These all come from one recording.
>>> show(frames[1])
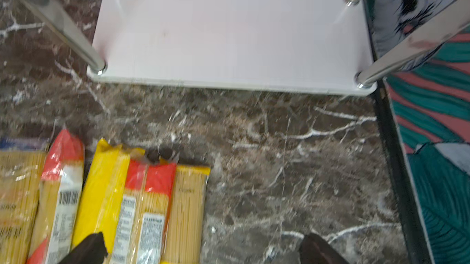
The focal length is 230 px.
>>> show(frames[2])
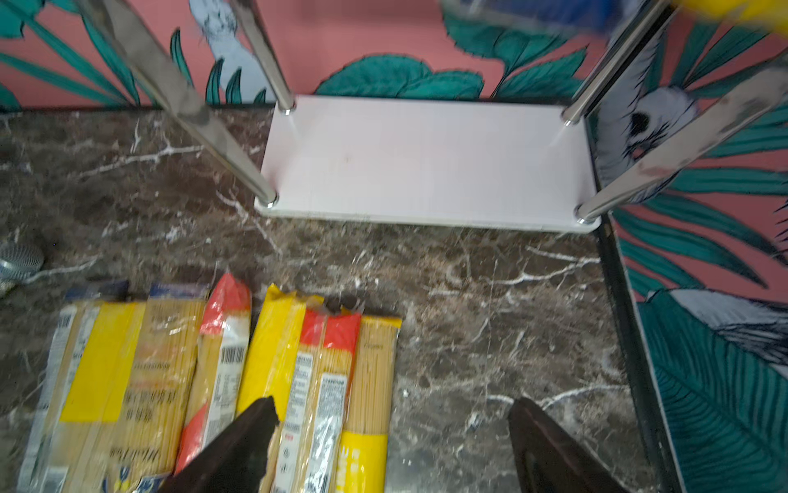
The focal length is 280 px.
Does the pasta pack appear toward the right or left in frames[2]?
left

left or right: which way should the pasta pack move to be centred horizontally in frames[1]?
right

